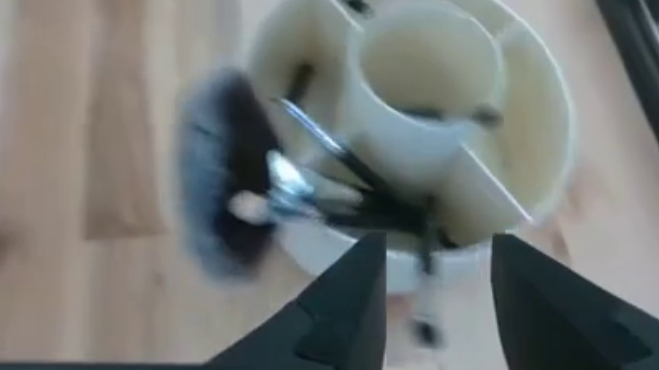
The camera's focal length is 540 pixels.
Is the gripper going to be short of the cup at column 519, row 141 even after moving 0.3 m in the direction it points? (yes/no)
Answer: no
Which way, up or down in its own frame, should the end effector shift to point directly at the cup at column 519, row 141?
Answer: down
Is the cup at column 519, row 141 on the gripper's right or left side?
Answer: right
